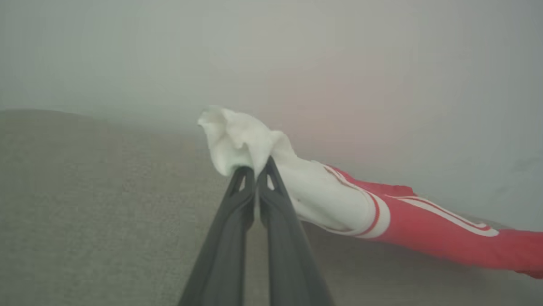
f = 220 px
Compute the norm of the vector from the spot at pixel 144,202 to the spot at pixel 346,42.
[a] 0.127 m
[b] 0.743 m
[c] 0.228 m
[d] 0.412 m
d
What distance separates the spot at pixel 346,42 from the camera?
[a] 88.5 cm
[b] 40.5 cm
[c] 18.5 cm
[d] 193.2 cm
b
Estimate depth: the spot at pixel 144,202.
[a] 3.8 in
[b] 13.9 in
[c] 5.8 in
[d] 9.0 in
d
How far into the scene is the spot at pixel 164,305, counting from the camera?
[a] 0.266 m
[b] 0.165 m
b
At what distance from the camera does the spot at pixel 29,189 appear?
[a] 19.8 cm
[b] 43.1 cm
a
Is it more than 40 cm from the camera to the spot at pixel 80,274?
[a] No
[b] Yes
a
